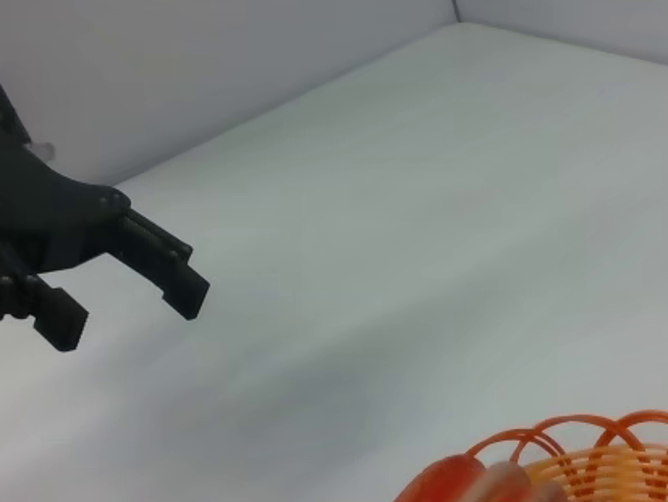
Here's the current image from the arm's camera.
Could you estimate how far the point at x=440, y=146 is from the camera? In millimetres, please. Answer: 708 millimetres.
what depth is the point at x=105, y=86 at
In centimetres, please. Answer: 86.1 centimetres.
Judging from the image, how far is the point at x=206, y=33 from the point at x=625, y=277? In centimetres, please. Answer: 50.8 centimetres.
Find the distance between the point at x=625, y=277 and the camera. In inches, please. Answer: 19.1 inches.
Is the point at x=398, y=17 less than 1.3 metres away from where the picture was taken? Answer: Yes.
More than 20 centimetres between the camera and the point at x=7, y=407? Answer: Yes.
